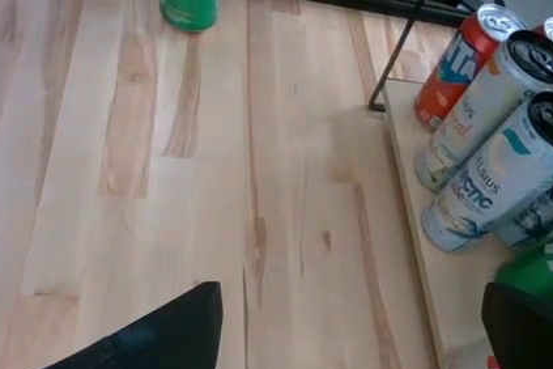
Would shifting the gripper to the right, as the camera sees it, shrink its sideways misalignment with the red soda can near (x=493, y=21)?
Yes

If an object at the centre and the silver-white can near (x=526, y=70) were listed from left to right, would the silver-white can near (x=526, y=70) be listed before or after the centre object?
After

